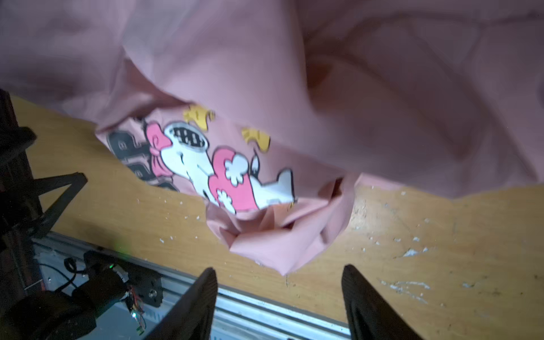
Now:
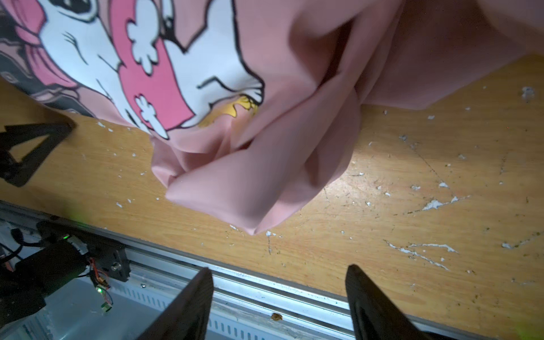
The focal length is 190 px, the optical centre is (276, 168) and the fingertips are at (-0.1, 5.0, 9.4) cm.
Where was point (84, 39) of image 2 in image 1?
[189, 156]
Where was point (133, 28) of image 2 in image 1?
[229, 164]
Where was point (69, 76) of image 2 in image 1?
[170, 169]
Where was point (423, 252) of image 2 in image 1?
[406, 288]
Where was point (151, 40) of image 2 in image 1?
[241, 173]
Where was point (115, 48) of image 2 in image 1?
[212, 167]
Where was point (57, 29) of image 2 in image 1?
[174, 149]
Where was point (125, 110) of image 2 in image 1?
[203, 190]
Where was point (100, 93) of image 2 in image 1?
[186, 178]
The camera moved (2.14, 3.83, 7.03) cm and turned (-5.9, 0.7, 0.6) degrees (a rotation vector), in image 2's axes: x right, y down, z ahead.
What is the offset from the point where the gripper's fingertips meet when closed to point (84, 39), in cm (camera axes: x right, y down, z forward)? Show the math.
Match in image 1: (189, 156)
Lens distortion: small
Without the rotation = (189, 156) rotated by (5.9, -0.7, -0.6) degrees = (185, 137)
Parallax in x = 185 - 84 = 101 px
Pixels from centre = 185 - 276 = -91 px
Depth = (focal length × move right - pixels from centre × move ahead) / parallax = (190 × 2.14 - (-91) × 7.03) / 101 = (406.6 - (-639.73)) / 101 = 1046.33 / 101 = 10.4 cm
Right of the camera ≈ -10.6 cm
Down from the camera ≈ -6.6 cm
Offset = (right, down, depth) - fingertips = (-10.6, -6.6, 10.4) - (-0.1, 5.0, 9.4) = (-10.5, -11.6, 1.0) cm
Between the fingers? no
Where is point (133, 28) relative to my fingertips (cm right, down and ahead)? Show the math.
Match in image 1: (229, 164)
Lens distortion: small
Without the rotation = (229, 164) rotated by (5.9, -0.7, -0.6) degrees = (226, 145)
Parallax in y = 145 - 28 = 117 px
Pixels from centre = 145 - 168 = -23 px
Depth = (focal length × move down - pixels from centre × move ahead) / parallax = (190 × 3.83 - (-23) × 7.03) / 117 = (727.7 - (-161.69)) / 117 = 889.39 / 117 = 7.6 cm
Right of the camera ≈ -5.8 cm
Down from the camera ≈ -5.3 cm
Offset = (right, down, depth) - fingertips = (-5.8, -5.3, 7.6) - (-0.1, 5.0, 9.4) = (-5.7, -10.3, -1.8) cm
Between the fingers? no
